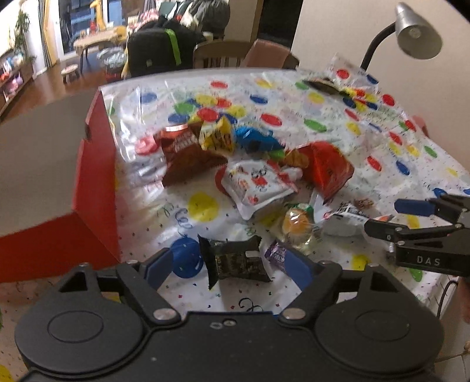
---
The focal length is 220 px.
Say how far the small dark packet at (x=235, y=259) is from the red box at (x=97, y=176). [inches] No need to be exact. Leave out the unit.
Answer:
6
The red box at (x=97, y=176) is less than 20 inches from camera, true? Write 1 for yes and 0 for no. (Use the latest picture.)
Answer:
1
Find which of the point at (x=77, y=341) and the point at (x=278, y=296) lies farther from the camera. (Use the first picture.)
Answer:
point at (x=278, y=296)
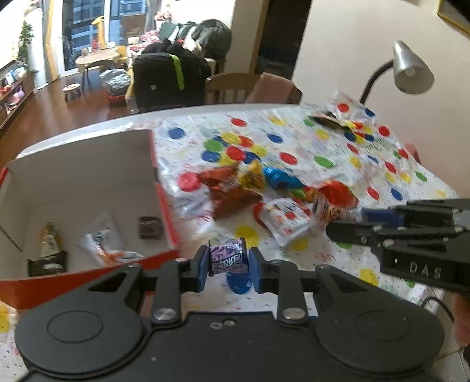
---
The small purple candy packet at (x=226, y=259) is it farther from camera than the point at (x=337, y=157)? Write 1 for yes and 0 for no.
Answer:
0
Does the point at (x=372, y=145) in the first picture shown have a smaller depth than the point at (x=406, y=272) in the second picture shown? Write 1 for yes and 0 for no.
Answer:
0
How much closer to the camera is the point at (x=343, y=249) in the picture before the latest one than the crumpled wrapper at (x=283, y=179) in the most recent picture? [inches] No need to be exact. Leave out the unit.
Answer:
5
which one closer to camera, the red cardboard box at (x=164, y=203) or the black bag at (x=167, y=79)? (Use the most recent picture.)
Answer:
red cardboard box
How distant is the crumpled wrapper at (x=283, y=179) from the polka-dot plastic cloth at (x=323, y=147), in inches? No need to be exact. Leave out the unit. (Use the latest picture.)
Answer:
11
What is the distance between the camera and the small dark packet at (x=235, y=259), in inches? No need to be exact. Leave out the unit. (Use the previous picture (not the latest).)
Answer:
8
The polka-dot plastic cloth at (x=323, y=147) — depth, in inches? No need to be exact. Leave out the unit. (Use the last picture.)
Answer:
22
